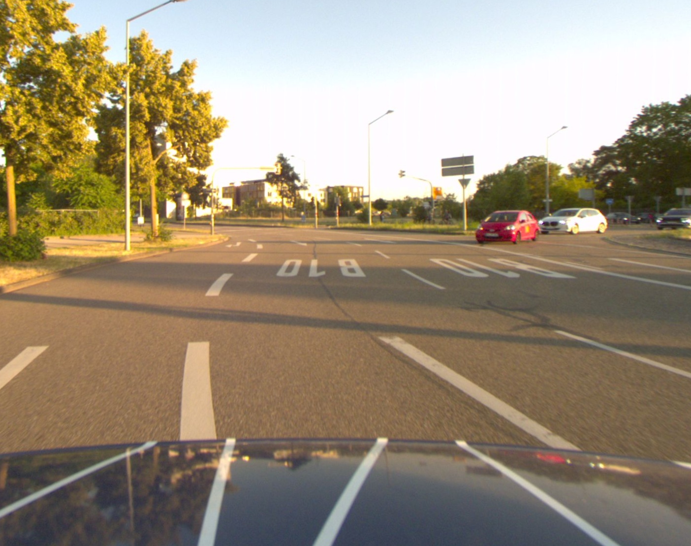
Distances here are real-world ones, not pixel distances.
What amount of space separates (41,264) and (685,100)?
96.4 meters

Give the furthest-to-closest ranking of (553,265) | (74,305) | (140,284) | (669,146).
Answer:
(669,146), (553,265), (140,284), (74,305)

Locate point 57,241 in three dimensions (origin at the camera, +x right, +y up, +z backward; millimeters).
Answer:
(-15507, 1490, -21180)

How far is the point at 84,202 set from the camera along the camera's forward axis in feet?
103

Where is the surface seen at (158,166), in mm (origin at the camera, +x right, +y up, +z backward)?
(-10049, 5579, -21986)

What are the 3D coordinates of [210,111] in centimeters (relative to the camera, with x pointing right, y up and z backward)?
(-751, 890, -2310)

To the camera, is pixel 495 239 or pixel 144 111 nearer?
pixel 144 111

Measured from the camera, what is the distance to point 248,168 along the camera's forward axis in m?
35.6

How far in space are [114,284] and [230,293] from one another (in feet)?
10.3

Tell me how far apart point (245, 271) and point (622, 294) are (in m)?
8.16

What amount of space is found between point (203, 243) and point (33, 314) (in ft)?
52.1

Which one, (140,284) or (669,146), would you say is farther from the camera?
(669,146)

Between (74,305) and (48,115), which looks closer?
(74,305)

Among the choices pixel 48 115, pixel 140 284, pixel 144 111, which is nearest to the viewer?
pixel 140 284

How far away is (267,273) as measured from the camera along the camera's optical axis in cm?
1191

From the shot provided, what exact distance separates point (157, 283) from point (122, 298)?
1.79 metres

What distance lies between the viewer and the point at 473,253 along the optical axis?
58.5 ft

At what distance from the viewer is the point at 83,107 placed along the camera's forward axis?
33.4ft

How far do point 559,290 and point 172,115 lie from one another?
1670 centimetres

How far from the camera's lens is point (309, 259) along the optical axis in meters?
15.6

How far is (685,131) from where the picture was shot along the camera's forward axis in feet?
280

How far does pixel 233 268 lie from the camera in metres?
13.0

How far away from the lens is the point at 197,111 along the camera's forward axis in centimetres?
2026
